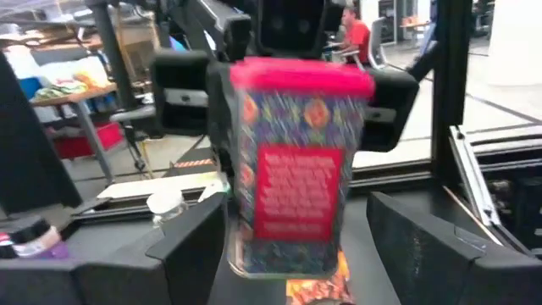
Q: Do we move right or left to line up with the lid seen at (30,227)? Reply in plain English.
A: Aligning the TCP with the lid seen at (30,227) requires a shift to the left.
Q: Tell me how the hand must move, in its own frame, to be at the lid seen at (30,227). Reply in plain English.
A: Measured from the fingertips in the tool frame, the lid seen at (30,227) lies 34.2 centimetres to the left, 16.4 centimetres down and 21.6 centimetres forward.
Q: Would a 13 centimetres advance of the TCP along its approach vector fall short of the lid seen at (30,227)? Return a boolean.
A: True
